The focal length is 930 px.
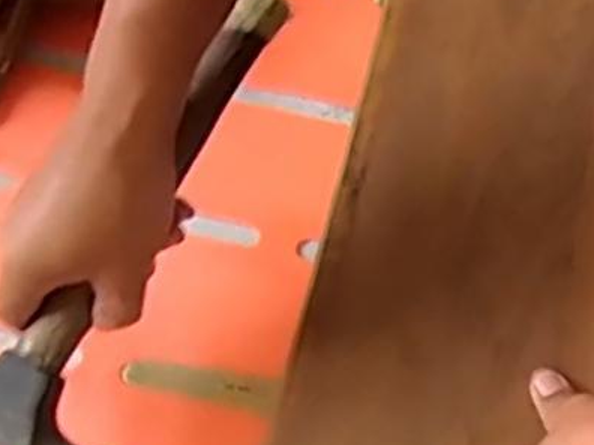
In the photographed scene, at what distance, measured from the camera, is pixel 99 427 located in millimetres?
542

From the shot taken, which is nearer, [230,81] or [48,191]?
[48,191]

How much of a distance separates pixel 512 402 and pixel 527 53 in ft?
0.753

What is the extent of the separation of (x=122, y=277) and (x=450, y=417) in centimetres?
19.9

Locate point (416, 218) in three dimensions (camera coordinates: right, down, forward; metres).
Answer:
(0.074, -0.003, 0.569)

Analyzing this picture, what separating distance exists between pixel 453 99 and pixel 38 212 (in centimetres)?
27.3

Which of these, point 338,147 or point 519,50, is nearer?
point 519,50

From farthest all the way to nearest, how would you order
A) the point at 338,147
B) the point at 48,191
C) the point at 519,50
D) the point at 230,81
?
the point at 338,147 → the point at 519,50 → the point at 230,81 → the point at 48,191

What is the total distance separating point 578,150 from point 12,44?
1.218 ft

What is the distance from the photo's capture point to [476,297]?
21.66 inches

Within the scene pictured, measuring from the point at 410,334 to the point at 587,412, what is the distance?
0.125 meters

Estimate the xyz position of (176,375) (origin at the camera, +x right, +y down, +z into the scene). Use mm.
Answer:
(-70, 90, 568)

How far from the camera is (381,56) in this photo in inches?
24.19

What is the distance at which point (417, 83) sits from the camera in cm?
60.2

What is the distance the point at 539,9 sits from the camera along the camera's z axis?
61.4 centimetres

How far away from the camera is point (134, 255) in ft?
1.549

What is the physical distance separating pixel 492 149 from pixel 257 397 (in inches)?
8.28

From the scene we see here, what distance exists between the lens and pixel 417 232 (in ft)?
1.856

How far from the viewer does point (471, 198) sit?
22.42 inches

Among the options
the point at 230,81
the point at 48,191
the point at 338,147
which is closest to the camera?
the point at 48,191

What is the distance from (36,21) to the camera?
0.631 meters

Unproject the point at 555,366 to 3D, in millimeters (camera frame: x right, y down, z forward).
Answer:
(150, 83, 531)
